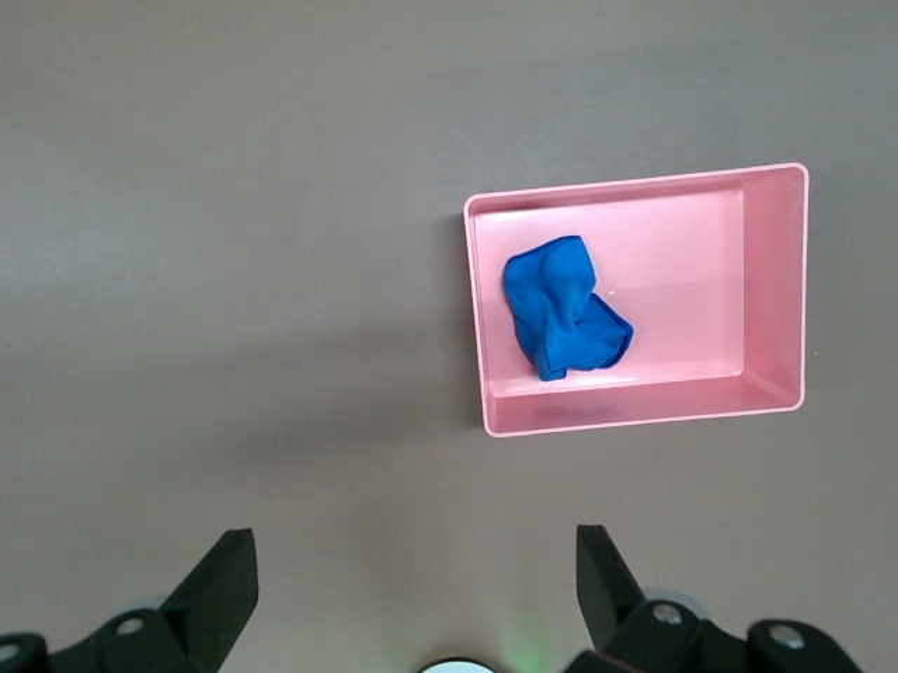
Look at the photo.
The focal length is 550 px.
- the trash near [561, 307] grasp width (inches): 4
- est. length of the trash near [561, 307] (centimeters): 15
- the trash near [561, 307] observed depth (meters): 0.56
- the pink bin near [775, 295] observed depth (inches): 22
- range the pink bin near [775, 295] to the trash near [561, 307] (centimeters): 22
